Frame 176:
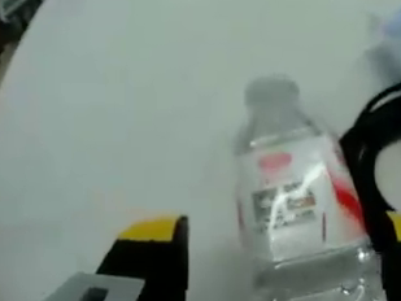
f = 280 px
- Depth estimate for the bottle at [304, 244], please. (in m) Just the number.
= 0.094
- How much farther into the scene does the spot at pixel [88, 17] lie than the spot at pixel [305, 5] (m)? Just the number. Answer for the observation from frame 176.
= 0.154
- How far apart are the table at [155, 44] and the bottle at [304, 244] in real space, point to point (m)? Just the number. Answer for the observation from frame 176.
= 0.250
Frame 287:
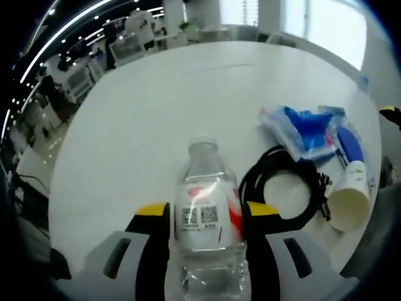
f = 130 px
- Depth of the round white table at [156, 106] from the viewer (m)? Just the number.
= 0.257
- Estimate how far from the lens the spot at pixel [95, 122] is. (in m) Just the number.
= 0.257
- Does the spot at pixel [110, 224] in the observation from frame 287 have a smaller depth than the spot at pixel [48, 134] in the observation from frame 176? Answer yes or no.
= yes
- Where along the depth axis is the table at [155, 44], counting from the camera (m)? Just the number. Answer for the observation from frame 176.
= 0.277
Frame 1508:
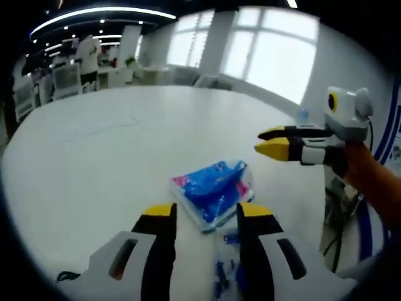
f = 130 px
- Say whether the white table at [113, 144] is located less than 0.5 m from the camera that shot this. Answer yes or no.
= yes
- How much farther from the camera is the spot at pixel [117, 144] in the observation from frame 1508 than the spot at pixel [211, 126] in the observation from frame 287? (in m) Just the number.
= 0.062
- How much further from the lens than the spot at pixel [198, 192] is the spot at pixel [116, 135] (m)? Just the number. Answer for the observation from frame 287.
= 0.124
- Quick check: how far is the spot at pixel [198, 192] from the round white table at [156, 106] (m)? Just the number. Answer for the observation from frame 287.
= 0.224
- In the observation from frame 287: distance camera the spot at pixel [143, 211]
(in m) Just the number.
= 0.084
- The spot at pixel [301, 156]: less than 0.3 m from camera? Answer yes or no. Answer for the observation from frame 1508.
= yes
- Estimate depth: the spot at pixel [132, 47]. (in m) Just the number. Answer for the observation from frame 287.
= 1.145
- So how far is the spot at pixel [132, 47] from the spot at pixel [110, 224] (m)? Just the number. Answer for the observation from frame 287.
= 1.898
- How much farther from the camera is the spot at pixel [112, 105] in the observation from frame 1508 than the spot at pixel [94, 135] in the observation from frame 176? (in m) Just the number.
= 0.212
